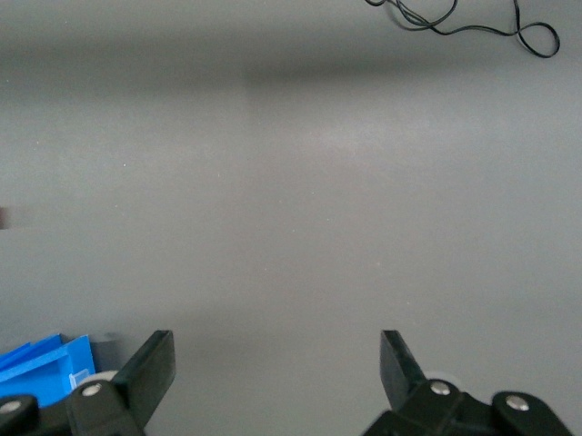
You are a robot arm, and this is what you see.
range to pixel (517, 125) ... 23.1 in
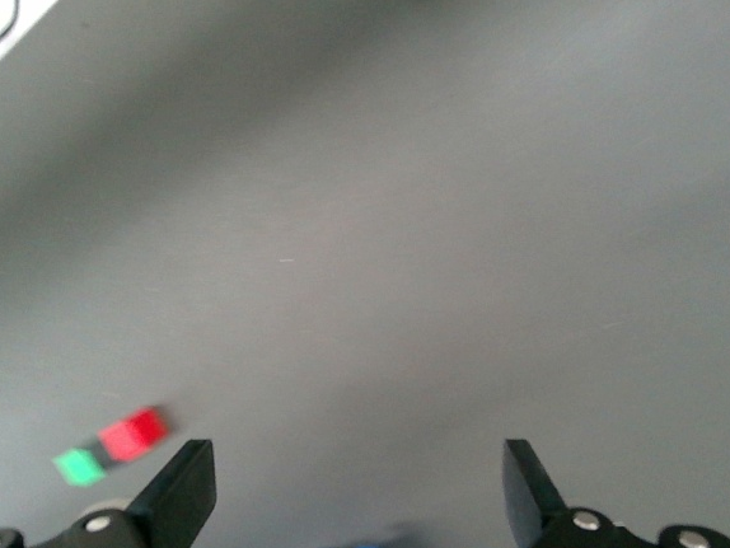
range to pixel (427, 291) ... 17.1 in
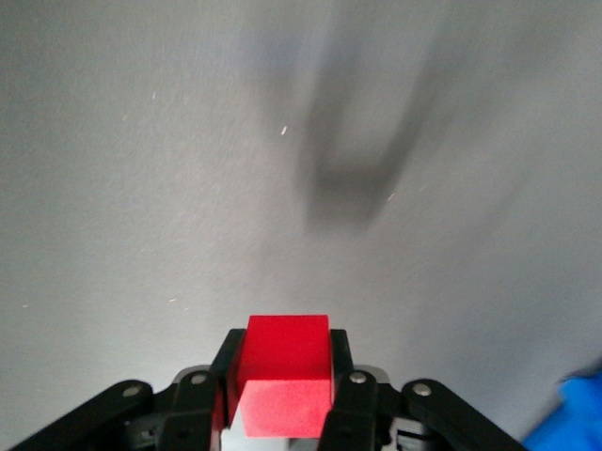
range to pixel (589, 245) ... 8.6 in
